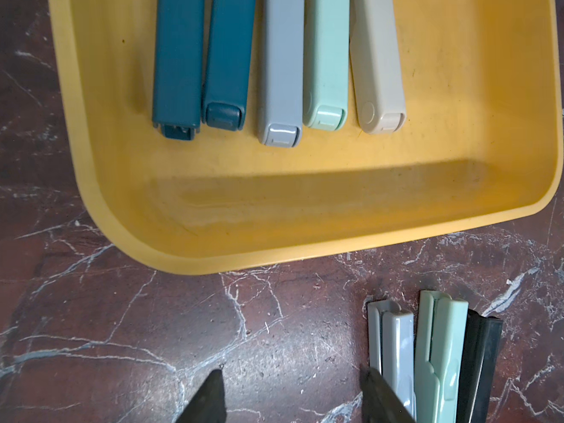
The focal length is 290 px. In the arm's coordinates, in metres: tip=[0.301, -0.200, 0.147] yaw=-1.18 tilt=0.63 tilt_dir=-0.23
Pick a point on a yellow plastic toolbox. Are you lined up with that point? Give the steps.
Yellow plastic toolbox: at (221, 202)
Going straight down, the gripper lands at: (225, 294)
Offset right in the image ≈ -0.005 m
Offset up in the image ≈ 0.065 m
Image right, in the arm's axes = (cos(yaw), sin(yaw)) = (cos(-1.18), sin(-1.18)) = (0.381, -0.925)
Image up, in the arm's axes = (-sin(yaw), cos(yaw)) = (0.925, 0.381)
Move = offset right × image right + offset up × image up = -0.005 × (0.381, -0.925) + 0.065 × (0.925, 0.381) = (0.058, 0.029) m
Target = tip + move = (0.301, -0.200) + (0.058, 0.029) = (0.359, -0.171) m
Distance to move = √(0.058² + 0.029²) = 0.065 m
Lined up (within 0.02 m)? 0.065 ≥ 0.02, so no
